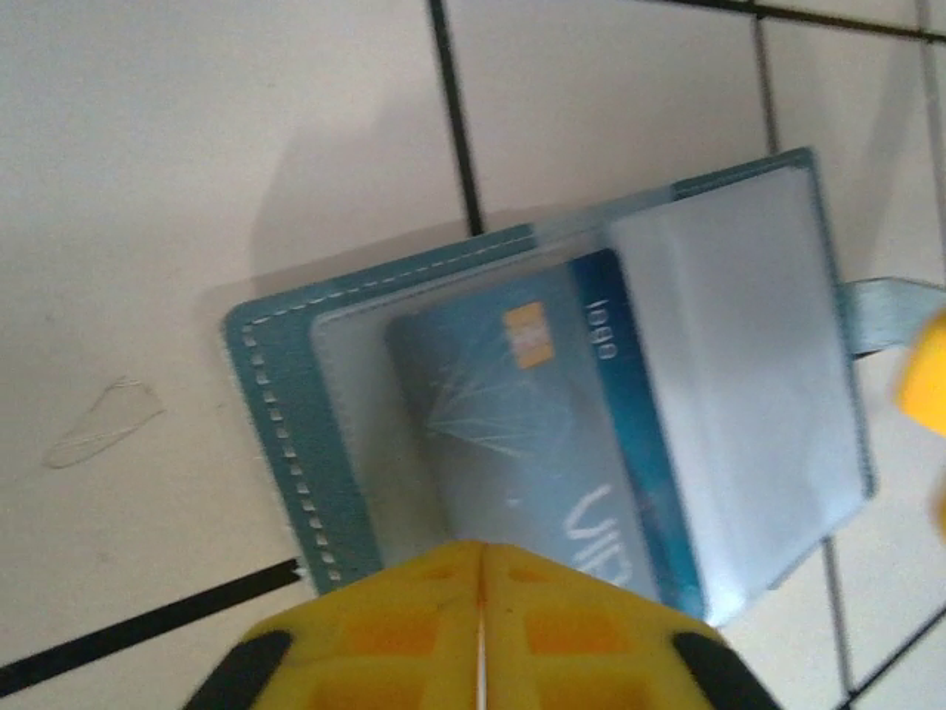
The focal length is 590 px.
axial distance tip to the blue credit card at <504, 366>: 22 millimeters
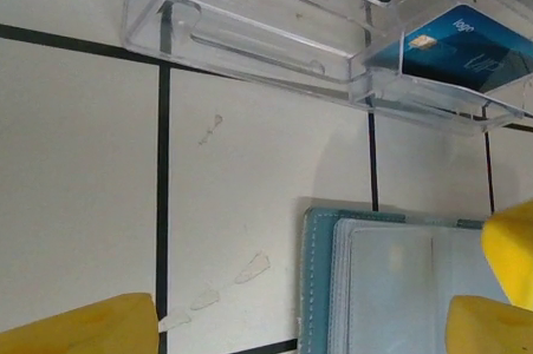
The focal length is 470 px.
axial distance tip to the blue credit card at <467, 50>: 134 millimeters
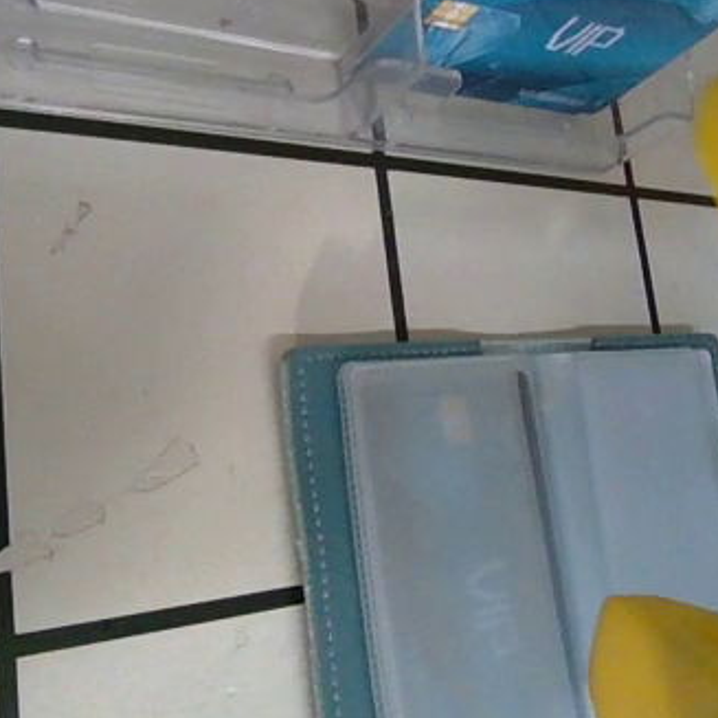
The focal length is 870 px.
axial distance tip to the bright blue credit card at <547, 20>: 149 millimeters
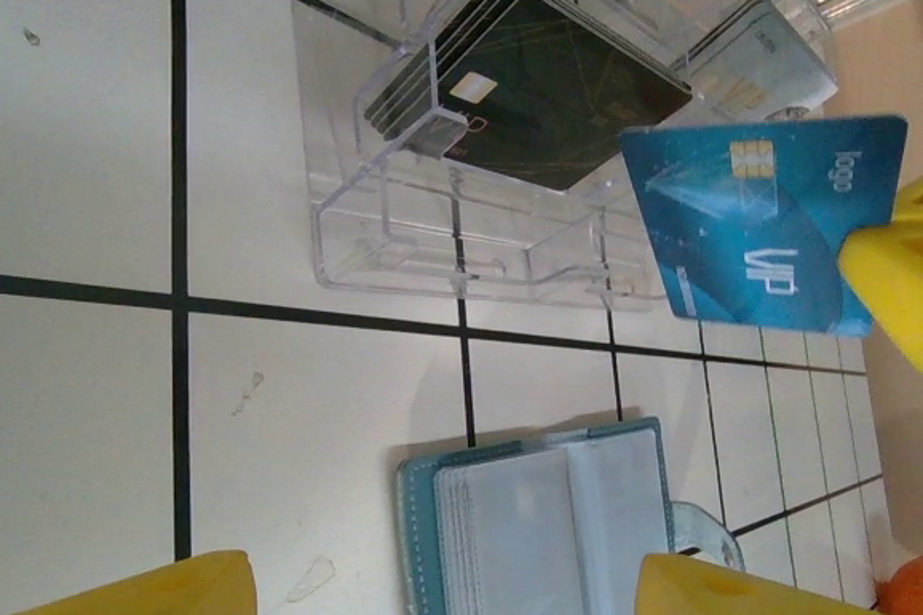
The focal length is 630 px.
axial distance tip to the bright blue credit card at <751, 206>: 80 millimeters
